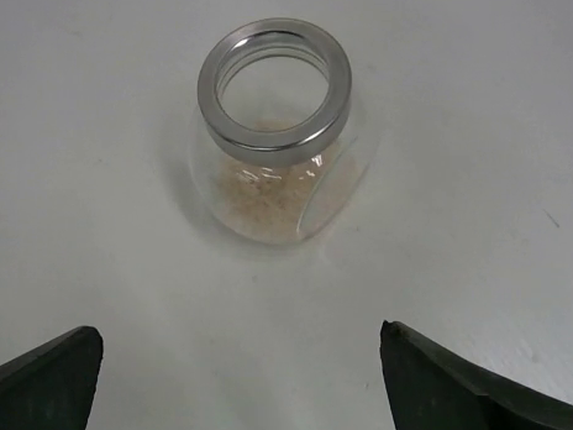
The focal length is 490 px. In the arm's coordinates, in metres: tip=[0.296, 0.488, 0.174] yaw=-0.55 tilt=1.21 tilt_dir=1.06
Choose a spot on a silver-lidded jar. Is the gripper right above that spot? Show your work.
Silver-lidded jar: at (285, 135)
Spot straight below the gripper: (276, 384)
Gap right in the picture ≈ 0.015 m
Gap up in the picture ≈ 0.089 m
Picture right, in the arm's axes = (cos(yaw), sin(yaw)) = (cos(-0.55), sin(-0.55)) = (0.853, -0.523)
Picture up, in the arm's axes = (-sin(yaw), cos(yaw)) = (0.523, 0.853)
Move = gap right × picture right + gap up × picture up = 0.015 × (0.853, -0.523) + 0.089 × (0.523, 0.853) = (0.059, 0.068) m
New position = tip + move = (0.296, 0.488) + (0.059, 0.068) = (0.355, 0.556) m
Distance to move = √(0.059² + 0.068²) = 0.090 m
Lined up (within 0.02 m)? 0.090 ≥ 0.02, so no
